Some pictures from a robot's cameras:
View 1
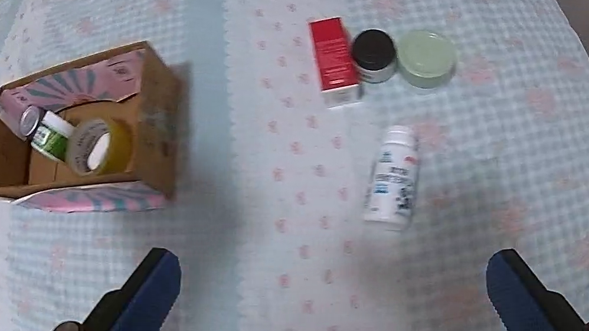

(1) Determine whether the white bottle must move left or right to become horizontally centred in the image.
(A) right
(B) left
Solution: B
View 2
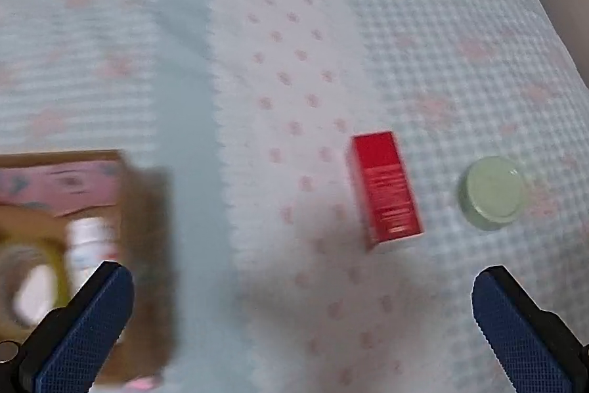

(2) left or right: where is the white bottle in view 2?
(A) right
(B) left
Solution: B
